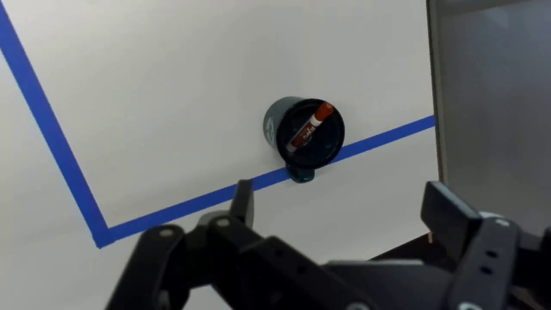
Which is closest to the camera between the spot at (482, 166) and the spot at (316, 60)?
The spot at (316, 60).

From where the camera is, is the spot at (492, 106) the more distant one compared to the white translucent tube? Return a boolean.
No white translucent tube in view.

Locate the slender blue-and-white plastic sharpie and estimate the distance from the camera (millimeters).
Can't see any slender blue-and-white plastic sharpie.

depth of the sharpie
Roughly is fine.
449 mm.

